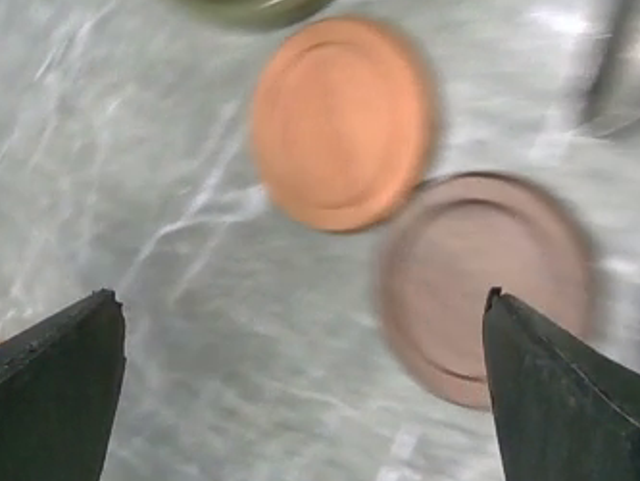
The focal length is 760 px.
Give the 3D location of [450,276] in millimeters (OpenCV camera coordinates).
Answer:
(51, 14, 298)

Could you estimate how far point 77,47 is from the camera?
415 millimetres

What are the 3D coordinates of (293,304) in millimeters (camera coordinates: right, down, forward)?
(-12, 29, 344)

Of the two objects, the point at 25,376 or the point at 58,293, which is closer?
the point at 25,376

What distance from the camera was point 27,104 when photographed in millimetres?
445

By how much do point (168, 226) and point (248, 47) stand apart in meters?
0.100

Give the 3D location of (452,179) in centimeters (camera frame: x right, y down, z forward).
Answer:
(5.1, -2.4, 29.3)

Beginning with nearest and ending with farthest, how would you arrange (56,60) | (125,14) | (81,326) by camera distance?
(81,326) → (125,14) → (56,60)

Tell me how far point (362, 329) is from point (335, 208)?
0.173 feet

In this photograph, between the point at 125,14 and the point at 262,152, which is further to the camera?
the point at 125,14

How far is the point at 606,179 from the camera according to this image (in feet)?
0.858

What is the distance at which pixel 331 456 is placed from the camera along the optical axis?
0.338 m

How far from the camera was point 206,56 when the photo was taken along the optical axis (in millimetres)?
362

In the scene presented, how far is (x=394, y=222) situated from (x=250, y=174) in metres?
0.079

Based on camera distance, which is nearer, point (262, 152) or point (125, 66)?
point (262, 152)

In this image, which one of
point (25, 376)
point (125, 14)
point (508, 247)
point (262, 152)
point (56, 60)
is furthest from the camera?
point (56, 60)

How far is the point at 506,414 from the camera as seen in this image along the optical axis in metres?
0.132

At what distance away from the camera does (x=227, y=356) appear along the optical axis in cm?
36.9

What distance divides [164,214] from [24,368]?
11.27 inches

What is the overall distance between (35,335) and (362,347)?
0.217m

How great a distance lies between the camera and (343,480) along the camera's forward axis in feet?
1.099

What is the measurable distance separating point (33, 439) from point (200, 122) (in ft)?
0.903

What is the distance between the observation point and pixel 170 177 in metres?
0.382
